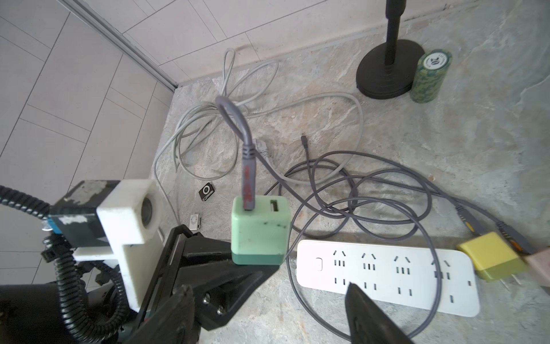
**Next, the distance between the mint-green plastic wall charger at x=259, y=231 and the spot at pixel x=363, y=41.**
Around 492 mm, point to point.

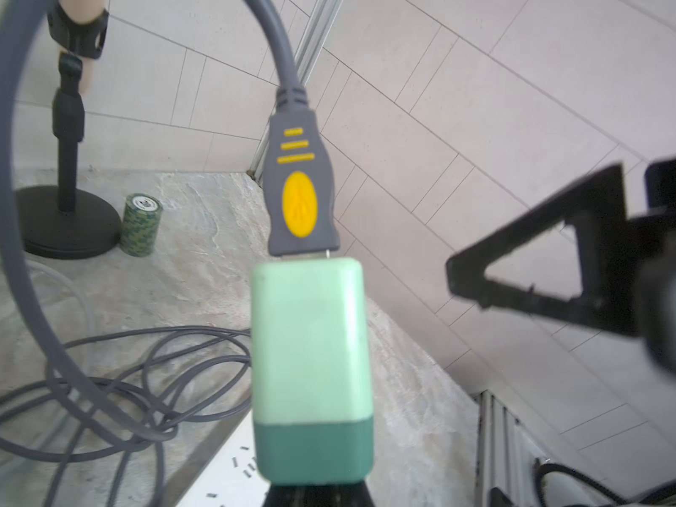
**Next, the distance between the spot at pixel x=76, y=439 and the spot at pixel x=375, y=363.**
Around 371 mm, point to point.

